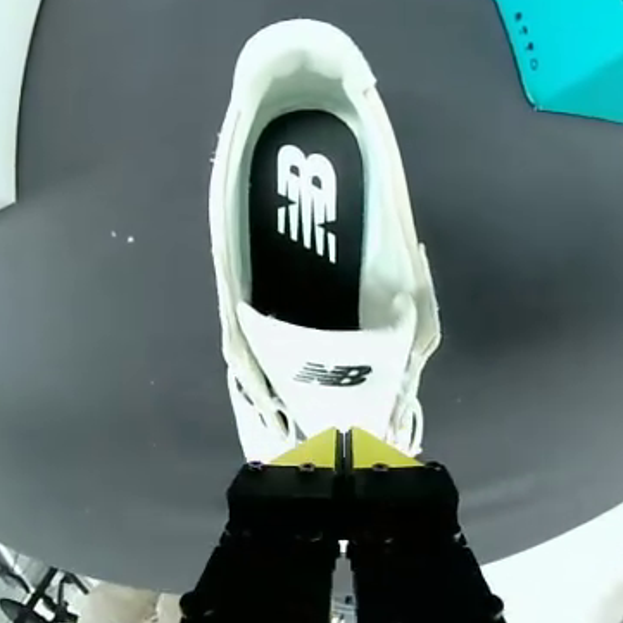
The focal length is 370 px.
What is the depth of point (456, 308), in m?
0.234
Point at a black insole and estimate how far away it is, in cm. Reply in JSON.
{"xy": [306, 157], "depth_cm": 17.2}
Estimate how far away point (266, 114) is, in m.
0.153
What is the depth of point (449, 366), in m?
0.239
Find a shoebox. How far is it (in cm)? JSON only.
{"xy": [606, 42], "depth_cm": 12.1}
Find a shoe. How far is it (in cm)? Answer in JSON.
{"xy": [327, 295], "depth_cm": 19.1}
